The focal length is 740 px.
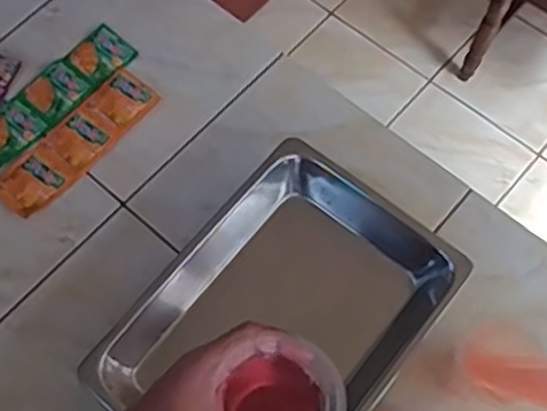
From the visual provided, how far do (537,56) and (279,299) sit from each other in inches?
48.89

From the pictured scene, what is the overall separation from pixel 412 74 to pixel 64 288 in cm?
115.6

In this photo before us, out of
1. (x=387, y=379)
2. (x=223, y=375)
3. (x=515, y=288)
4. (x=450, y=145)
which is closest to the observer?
(x=223, y=375)

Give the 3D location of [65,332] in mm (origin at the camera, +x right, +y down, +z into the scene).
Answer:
(-238, 145, 829)

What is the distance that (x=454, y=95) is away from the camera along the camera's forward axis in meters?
1.752

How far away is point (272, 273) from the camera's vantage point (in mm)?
840

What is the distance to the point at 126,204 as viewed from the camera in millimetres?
876

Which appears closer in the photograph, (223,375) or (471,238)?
(223,375)

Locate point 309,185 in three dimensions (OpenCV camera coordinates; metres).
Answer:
(0.041, -0.023, 0.872)

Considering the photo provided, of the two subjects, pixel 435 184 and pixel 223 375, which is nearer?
pixel 223 375

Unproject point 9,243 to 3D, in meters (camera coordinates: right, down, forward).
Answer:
(-0.309, 0.045, 0.844)

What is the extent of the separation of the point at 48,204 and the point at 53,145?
80 millimetres

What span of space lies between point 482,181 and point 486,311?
92.1cm

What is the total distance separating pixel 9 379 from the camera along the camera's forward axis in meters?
0.805

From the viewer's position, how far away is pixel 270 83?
954 mm

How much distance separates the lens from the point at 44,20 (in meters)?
0.973

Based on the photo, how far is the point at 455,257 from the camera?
0.810m

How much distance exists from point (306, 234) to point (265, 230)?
4.8 centimetres

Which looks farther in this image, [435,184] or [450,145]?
[450,145]

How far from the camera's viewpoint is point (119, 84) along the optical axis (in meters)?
0.934

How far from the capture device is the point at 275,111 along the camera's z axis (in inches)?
36.89

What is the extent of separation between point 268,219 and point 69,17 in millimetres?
398

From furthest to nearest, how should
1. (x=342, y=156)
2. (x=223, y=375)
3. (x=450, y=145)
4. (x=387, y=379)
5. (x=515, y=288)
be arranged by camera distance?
(x=450, y=145), (x=342, y=156), (x=515, y=288), (x=387, y=379), (x=223, y=375)
